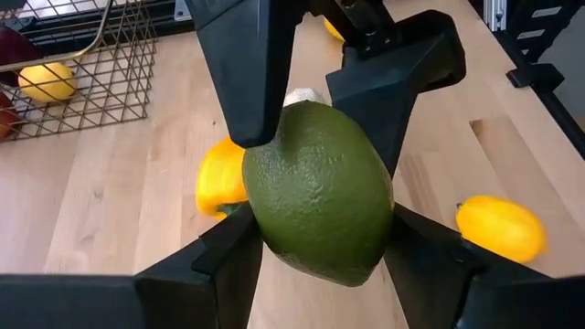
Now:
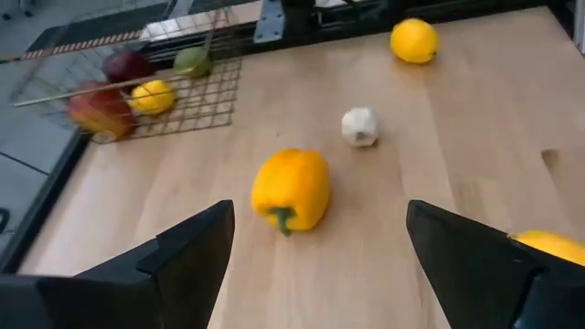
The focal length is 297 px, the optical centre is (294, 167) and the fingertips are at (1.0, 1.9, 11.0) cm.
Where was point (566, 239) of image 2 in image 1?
[500, 199]
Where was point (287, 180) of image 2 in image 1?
[235, 173]
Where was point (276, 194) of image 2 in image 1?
[226, 189]
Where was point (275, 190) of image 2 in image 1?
[224, 185]
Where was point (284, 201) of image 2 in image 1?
[235, 197]
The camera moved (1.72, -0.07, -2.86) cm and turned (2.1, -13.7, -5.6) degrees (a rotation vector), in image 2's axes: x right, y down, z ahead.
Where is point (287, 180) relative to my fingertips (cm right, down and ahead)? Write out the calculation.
In image 1: (235, 173)
Lens distortion: small
With the camera's turn undone = (235, 173) rotated by (-2.1, 13.7, 5.6) degrees = (306, 181)
Disparity in x = 306 − 287 = 19 px
Pixels from centre = 306 − 294 = 12 px
Depth = (focal length × move right − pixels from centre × move ahead) ÷ disparity = (297 × 1.72 − 12 × (-2.86)) ÷ 19 = (510.84 − (-34.32)) ÷ 19 = 545.16 ÷ 19 = 28.7 cm
Right of the camera = (x − centre x) × depth ÷ focal length = (287 − 294) × 28.7 ÷ 297 = -0.7 cm
Down from the camera = (y − centre y) × depth ÷ focal length = (180 − 167) × 28.7 ÷ 297 = 1.3 cm
From the fingertips = (right, down, depth) − fingertips = (-0.7, 1.3, 28.7) − (1.0, 1.9, 11.0) = (-1.7, -0.6, 17.7) cm
Between the fingers? no
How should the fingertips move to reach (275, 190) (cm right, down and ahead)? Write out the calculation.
In image 1: (224, 185)
Lens distortion: small
With the camera's turn undone = (224, 185) rotated by (-2.1, 13.7, 5.6) degrees = (294, 192)
Disparity in x = 294 − 275 = 19 px
Pixels from centre = 294 − 294 = 0 px
Depth = (focal length × move right − pixels from centre × move ahead) ÷ disparity = (297 × 1.72 − 0 × (-2.86)) ÷ 19 = (510.84 − 0) ÷ 19 = 510.84 ÷ 19 = 26.9 cm
Right of the camera = (x − centre x) × depth ÷ focal length = (275 − 294) × 26.9 ÷ 297 = -1.7 cm
Down from the camera = (y − centre y) × depth ÷ focal length = (190 − 167) × 26.9 ÷ 297 = 2.1 cm
From the fingertips = (right, down, depth) − fingertips = (-1.7, 2.1, 26.9) − (1.0, 1.9, 11.0) = (-2.7, 0.2, 15.9) cm
Between the fingers? no
